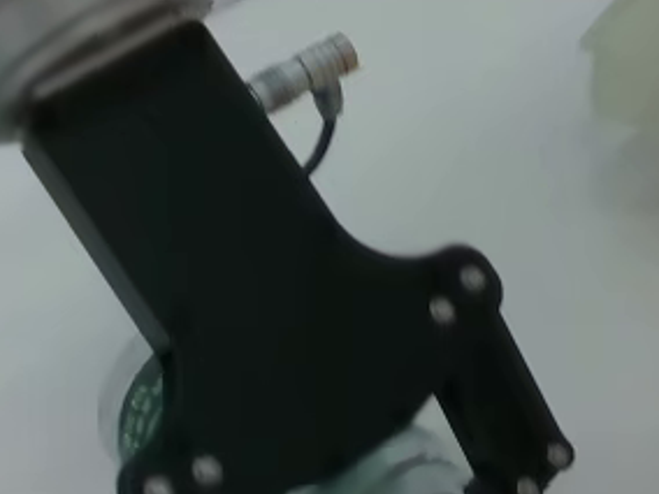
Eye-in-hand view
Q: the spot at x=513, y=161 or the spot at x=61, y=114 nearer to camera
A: The spot at x=61, y=114
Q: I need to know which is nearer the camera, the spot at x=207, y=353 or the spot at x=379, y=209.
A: The spot at x=207, y=353
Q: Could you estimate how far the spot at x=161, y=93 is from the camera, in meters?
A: About 0.259 m
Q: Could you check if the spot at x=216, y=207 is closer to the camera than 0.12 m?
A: No
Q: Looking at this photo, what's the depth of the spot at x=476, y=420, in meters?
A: About 0.286 m
